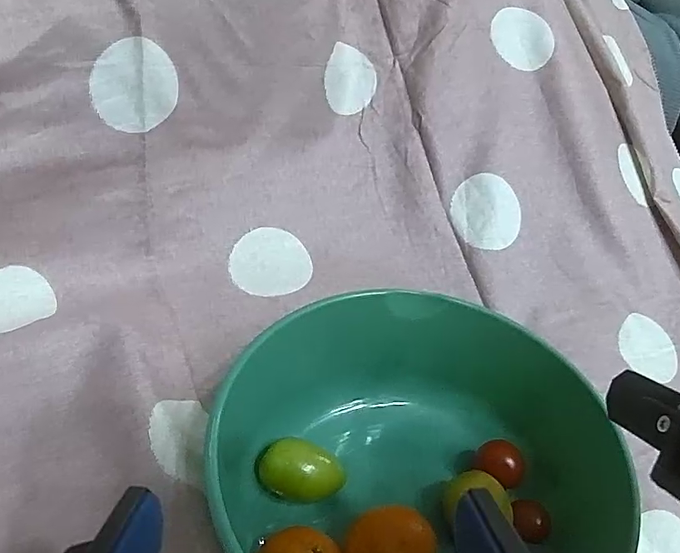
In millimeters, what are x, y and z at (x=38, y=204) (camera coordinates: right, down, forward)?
(-208, -59, 313)

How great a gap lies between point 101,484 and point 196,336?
125 millimetres

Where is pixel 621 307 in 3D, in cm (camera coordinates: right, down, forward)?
(25.4, 1.9, 41.2)

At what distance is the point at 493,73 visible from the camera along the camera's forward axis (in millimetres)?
443

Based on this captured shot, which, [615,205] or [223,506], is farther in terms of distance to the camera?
[615,205]

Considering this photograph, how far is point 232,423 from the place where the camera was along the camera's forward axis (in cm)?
21.6

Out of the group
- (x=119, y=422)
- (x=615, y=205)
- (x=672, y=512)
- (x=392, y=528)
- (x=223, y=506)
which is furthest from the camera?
(x=615, y=205)

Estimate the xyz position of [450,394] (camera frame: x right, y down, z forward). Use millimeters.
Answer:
(69, 71, 304)

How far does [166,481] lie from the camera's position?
0.219 meters

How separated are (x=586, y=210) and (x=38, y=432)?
471mm

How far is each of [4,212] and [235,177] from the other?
0.183 meters

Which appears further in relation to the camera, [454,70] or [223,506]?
[454,70]

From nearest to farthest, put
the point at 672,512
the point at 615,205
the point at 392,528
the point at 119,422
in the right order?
the point at 392,528
the point at 119,422
the point at 672,512
the point at 615,205

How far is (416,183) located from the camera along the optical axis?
0.446 metres

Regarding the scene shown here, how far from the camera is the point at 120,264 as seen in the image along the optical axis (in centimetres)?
36.1

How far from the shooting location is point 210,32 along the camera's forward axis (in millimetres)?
337

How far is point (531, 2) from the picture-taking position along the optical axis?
445 millimetres

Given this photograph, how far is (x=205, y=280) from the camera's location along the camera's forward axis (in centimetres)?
38.2

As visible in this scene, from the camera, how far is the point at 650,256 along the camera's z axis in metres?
0.433

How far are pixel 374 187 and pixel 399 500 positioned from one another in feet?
0.912

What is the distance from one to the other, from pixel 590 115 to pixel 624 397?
0.394 meters

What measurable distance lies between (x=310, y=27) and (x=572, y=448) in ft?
1.193

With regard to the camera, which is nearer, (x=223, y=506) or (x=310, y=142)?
(x=223, y=506)
